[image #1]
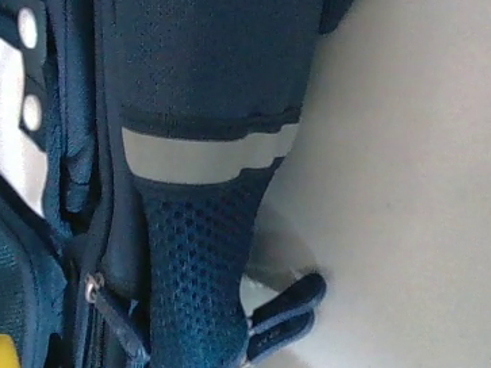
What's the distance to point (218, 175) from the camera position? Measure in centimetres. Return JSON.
{"answer_cm": 13.5}
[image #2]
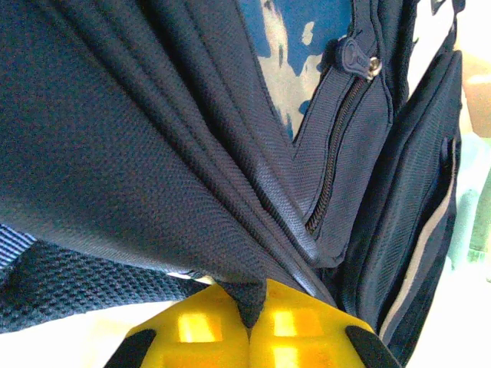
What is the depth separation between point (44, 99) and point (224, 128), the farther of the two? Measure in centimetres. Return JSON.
{"answer_cm": 4.7}
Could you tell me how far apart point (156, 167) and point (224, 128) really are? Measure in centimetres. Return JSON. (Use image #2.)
{"answer_cm": 4.0}
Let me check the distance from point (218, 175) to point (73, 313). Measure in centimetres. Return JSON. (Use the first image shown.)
{"answer_cm": 11.9}
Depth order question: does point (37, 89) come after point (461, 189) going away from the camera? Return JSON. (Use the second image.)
{"answer": false}
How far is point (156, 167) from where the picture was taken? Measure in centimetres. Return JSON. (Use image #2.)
{"answer_cm": 7.5}
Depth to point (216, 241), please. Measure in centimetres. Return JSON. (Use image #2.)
{"answer_cm": 8.2}
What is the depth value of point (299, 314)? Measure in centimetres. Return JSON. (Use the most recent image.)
{"answer_cm": 7.1}
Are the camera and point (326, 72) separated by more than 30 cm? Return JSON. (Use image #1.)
{"answer": false}
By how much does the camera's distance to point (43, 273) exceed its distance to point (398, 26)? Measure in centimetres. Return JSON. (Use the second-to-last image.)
{"answer_cm": 5.8}
